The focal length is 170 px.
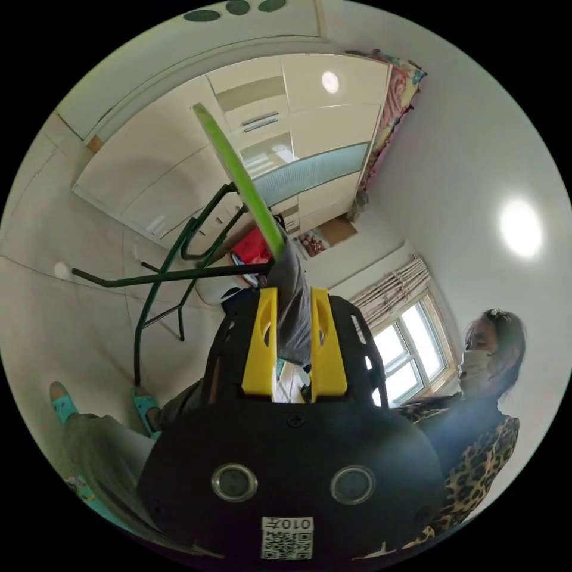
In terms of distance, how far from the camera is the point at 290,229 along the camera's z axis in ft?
6.99

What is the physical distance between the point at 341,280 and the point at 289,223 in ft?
3.81

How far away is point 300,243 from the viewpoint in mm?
2657

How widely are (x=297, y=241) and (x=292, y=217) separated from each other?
2.486 feet

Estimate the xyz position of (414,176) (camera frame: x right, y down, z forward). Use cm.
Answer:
(163.6, -147.7, 146.3)

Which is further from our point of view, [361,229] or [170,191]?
[361,229]

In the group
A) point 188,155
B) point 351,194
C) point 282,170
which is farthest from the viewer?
point 351,194

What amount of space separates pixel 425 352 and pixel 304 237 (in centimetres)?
308.2

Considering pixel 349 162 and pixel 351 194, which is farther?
pixel 351 194

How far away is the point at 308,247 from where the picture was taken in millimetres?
2636

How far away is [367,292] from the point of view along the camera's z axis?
7.175 feet

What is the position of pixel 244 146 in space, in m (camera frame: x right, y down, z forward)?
(-0.289, -0.967, 0.849)

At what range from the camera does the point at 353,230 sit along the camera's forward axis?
8.562ft

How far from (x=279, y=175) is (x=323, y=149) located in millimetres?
463

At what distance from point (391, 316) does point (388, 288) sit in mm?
417

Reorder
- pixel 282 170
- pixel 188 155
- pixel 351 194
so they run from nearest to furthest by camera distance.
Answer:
1. pixel 188 155
2. pixel 282 170
3. pixel 351 194

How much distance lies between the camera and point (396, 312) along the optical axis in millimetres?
2175

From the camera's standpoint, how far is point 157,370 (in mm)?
741

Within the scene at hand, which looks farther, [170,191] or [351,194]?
[351,194]

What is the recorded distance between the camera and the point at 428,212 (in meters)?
1.63

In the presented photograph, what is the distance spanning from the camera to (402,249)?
239.1 cm

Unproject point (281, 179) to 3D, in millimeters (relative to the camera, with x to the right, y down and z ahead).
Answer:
(-55, -986, 1278)

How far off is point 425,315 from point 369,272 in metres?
1.46
